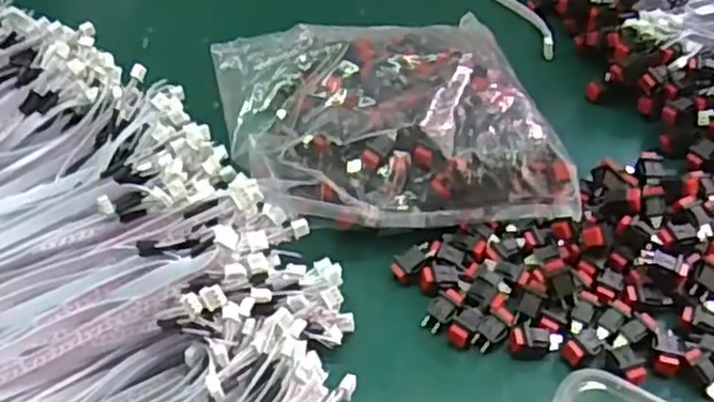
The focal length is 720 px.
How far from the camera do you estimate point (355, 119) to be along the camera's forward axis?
40.8 centimetres

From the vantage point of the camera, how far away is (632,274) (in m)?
0.394

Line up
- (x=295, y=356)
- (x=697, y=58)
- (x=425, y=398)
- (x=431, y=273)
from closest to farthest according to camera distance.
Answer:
(x=295, y=356) < (x=425, y=398) < (x=431, y=273) < (x=697, y=58)

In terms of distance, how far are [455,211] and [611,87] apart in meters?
0.173

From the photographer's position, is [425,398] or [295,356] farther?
[425,398]

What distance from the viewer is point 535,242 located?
1.332 ft

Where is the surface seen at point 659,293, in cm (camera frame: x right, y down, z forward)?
(16.4, 5.0, 38.5)

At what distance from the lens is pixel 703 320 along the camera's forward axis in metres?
0.372

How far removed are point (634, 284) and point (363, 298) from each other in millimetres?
148

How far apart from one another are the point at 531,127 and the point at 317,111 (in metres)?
0.124

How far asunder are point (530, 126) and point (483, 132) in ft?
0.097

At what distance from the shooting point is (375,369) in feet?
1.179

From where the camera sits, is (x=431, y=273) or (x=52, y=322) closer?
(x=52, y=322)

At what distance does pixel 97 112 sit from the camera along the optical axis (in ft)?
1.387

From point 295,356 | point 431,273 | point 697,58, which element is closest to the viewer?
point 295,356

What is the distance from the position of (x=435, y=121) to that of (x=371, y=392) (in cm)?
15.4

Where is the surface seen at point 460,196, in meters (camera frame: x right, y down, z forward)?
(0.058, -0.003, 0.400)

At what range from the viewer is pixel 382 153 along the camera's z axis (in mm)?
402

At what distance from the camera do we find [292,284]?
1.188 ft

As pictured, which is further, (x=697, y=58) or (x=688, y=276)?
(x=697, y=58)

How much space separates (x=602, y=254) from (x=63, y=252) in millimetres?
289

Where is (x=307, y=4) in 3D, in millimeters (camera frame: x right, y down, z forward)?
(-40, -158, 576)

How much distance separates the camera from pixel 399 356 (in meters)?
0.366
